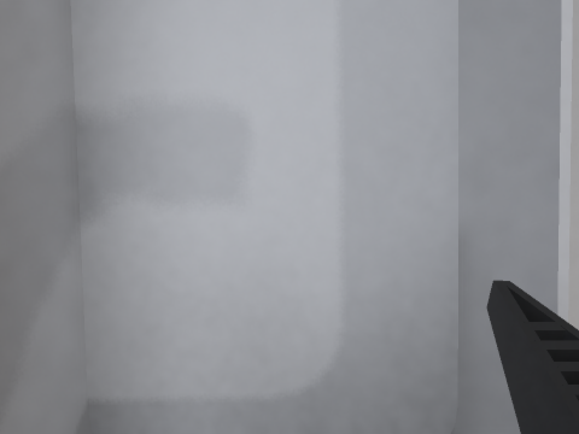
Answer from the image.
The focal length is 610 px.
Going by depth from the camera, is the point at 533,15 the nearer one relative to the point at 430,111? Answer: yes
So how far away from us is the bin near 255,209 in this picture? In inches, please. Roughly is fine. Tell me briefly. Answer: 7 inches, roughly.
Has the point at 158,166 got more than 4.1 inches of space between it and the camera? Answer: yes
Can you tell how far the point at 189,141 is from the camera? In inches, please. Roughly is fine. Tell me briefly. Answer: 7 inches, roughly.
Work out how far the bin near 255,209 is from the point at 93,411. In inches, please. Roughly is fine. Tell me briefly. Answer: About 3 inches.
